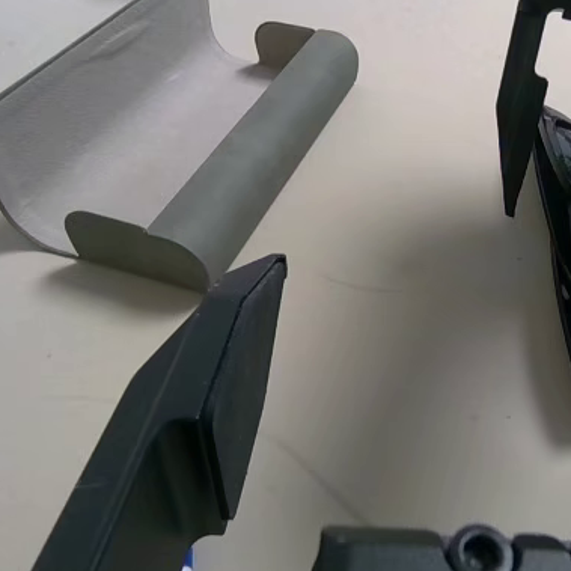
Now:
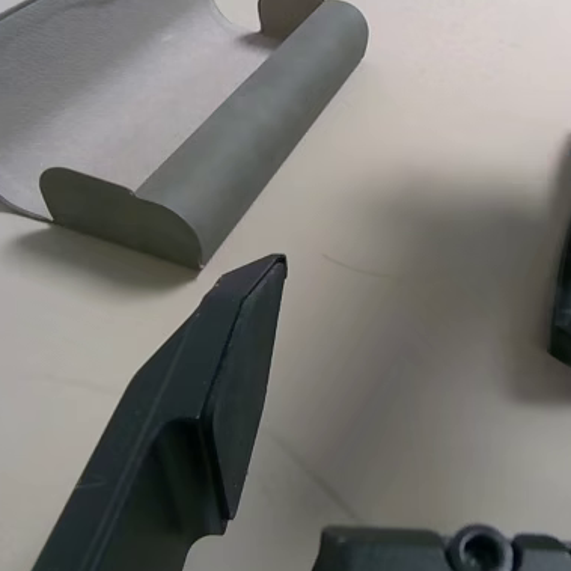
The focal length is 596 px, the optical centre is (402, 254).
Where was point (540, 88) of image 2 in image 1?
hidden
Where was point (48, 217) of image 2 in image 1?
[74, 253]
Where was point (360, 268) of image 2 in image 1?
[355, 285]
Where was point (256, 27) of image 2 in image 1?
[255, 59]
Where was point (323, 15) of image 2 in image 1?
[313, 47]
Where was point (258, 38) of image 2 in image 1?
[257, 69]
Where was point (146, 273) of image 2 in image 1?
[162, 299]
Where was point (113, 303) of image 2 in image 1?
[134, 329]
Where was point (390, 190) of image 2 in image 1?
[382, 209]
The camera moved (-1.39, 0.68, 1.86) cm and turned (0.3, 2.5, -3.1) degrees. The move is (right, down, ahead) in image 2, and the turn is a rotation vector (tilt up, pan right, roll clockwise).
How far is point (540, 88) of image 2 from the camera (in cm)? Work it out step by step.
In image 1: hidden, so can't triangulate
Depth by eye ≈ 30.9 cm
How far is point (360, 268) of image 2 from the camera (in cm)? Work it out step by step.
In image 1: (355, 285)
Lens distortion: small
Without the rotation = (355, 285) rotated by (-0.3, -2.5, 3.1) degrees = (327, 285)
Shift in x = 327 − 360 = -33 px
Pixels from centre = 327 − 402 = -75 px
Depth = (focal length × move right − pixels from centre × move ahead) ÷ shift = (596 × (-1.39) − (-75) × 1.86) ÷ (-33) = (-828.44 − (-139.5)) ÷ (-33) = -688.94 ÷ (-33) = 20.9 cm
